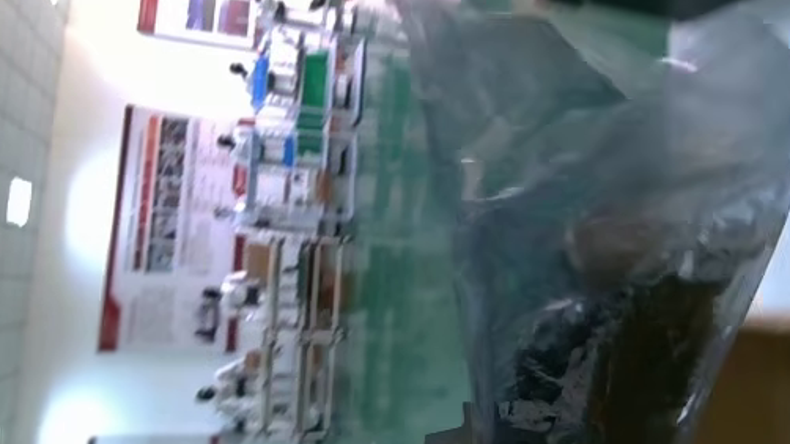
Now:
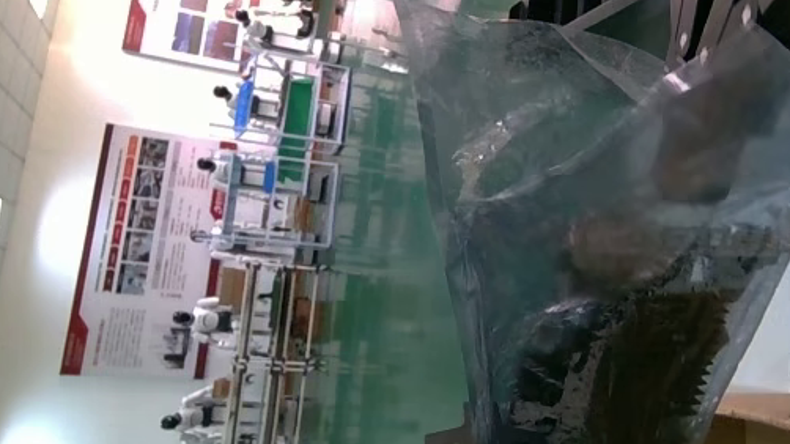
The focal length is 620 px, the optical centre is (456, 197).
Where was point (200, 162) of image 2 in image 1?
[220, 140]
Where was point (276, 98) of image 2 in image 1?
[291, 72]
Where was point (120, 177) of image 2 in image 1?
[142, 157]
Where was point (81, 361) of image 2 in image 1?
[116, 338]
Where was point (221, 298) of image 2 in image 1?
[247, 273]
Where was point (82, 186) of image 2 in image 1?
[106, 168]
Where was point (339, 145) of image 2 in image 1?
[356, 117]
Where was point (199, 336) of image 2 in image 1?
[228, 310]
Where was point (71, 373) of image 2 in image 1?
[107, 351]
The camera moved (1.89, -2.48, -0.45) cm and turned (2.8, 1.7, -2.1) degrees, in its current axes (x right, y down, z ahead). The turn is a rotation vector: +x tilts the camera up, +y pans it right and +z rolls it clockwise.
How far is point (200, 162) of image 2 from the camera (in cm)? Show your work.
In image 1: (220, 140)
Lens distortion: small
Without the rotation = (220, 140) rotated by (-2.8, -1.7, 2.1) degrees = (201, 161)
Shift in x = 201 - 200 = 1 px, too small to triangulate
Estimated depth ≈ 604.7 cm
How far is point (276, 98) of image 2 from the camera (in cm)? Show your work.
In image 1: (291, 72)
Lens distortion: small
Without the rotation = (291, 72) rotated by (-2.8, -1.7, 2.1) degrees = (277, 96)
Shift in y = 96 - 98 = -2 px, too small to triangulate
Estimated depth ≈ 602.0 cm
